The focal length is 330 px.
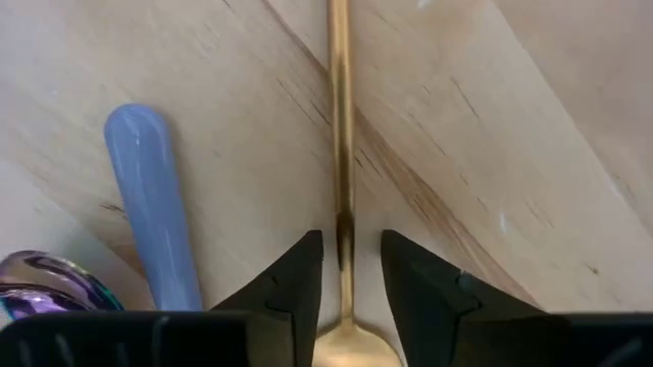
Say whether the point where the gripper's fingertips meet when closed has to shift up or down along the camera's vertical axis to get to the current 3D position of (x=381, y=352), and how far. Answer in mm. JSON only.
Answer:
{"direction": "down", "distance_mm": 40}

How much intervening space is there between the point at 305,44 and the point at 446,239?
0.071m

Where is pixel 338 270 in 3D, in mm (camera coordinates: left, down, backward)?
(-4, 28, -108)

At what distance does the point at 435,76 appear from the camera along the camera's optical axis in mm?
90

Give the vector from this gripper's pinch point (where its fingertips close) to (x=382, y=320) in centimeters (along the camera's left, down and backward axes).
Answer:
(-0.9, 2.8, -0.4)

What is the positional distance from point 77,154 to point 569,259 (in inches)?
6.15

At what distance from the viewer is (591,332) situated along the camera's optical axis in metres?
0.036

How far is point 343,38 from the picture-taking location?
0.282 feet

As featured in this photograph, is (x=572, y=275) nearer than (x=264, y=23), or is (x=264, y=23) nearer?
(x=264, y=23)

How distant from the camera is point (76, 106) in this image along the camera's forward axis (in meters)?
0.094

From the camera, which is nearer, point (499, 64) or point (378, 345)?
point (499, 64)

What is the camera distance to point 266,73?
0.090 metres

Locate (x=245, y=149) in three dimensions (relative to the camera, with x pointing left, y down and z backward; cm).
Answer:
(2.3, -1.0, -9.6)

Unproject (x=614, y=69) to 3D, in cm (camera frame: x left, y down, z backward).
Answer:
(-7.8, -3.1, -8.9)

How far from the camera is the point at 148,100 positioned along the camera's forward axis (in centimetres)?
9.3

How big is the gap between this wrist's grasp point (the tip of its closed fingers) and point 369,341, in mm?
36

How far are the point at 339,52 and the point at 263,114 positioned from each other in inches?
1.05

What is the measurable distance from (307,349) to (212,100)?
69mm

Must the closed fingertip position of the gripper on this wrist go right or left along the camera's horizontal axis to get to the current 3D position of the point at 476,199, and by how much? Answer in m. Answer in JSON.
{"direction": "right", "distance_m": 0.036}

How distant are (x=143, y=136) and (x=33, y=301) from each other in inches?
2.04

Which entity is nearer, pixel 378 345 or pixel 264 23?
pixel 264 23

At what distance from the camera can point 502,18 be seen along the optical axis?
0.085 metres

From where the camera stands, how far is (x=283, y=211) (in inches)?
4.01

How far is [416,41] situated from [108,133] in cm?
8.8

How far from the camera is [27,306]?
0.086m
